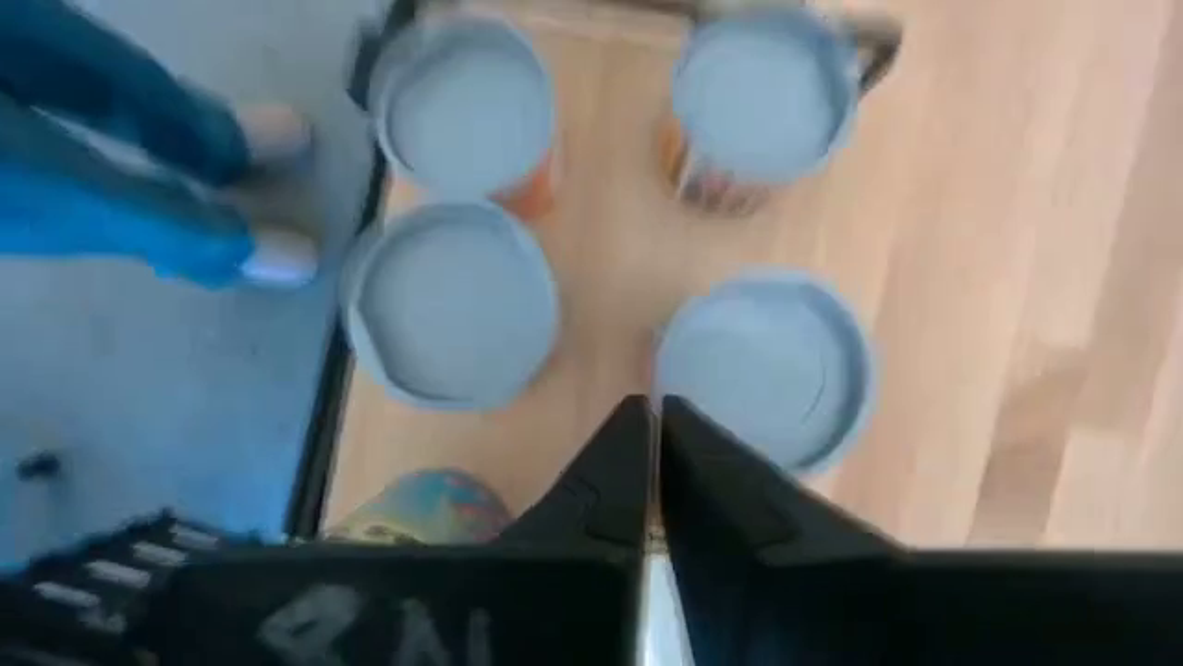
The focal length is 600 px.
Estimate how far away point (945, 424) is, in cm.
39.8
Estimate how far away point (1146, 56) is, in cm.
39.4
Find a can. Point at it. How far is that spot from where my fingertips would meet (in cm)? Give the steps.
Where the fingertips would meet: at (646, 433), depth ~ 10.9 cm
Can: at (463, 89), depth ~ 20.9 cm
Ahead = object depth - fingertip depth = 20.9 - 10.9 = 10.0 cm
Right of the fingertips ~ -5.4 cm
Down from the fingertips ~ -10.3 cm
Total distance = sqrt(ahead**2 + right**2 + down**2) = sqrt(10.0**2 + (-5.4)**2 + (-10.3)**2) = 15.3 cm
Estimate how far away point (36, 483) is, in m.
1.239
